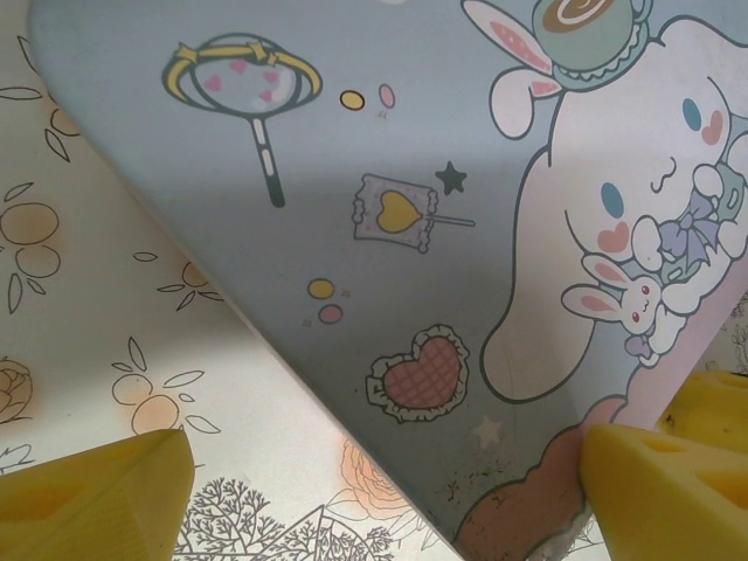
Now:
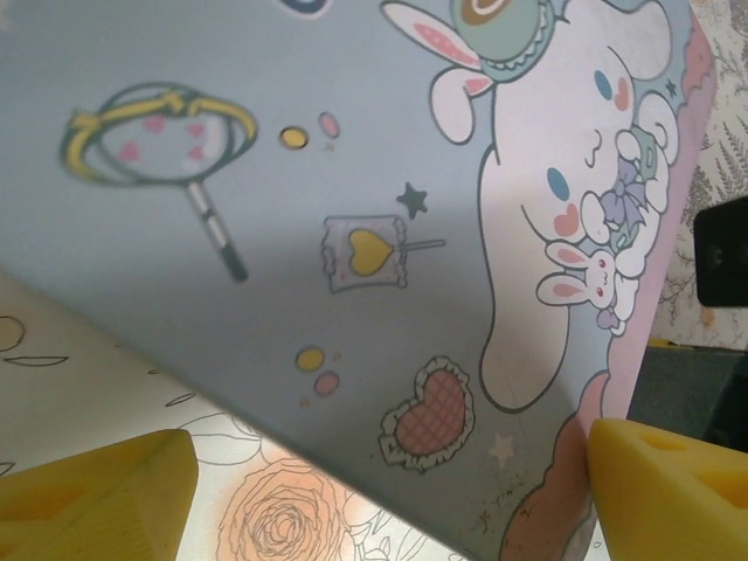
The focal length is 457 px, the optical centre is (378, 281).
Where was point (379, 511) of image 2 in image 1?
hidden
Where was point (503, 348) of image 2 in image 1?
moved
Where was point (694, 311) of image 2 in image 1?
out of view
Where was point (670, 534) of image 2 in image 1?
on the gripper
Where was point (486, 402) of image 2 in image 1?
moved
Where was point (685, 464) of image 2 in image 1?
on the gripper
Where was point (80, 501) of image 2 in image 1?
on the gripper
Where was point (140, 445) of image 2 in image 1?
on the gripper
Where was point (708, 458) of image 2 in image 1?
on the gripper
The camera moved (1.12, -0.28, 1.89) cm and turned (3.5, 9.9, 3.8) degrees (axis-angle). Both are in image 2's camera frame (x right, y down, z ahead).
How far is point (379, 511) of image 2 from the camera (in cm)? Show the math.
In image 1: hidden, so can't triangulate
Depth by eye ~ 15.0 cm
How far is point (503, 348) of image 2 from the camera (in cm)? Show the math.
In image 1: it moved, so can't triangulate
Depth by eye ~ 8.5 cm
